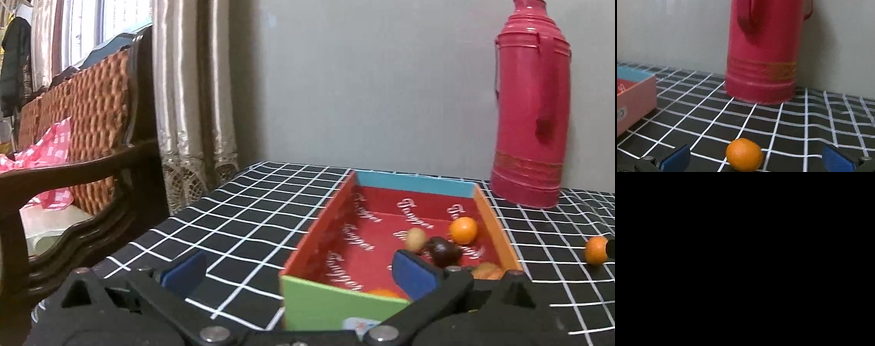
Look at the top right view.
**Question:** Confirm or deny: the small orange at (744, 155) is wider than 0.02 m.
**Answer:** Yep.

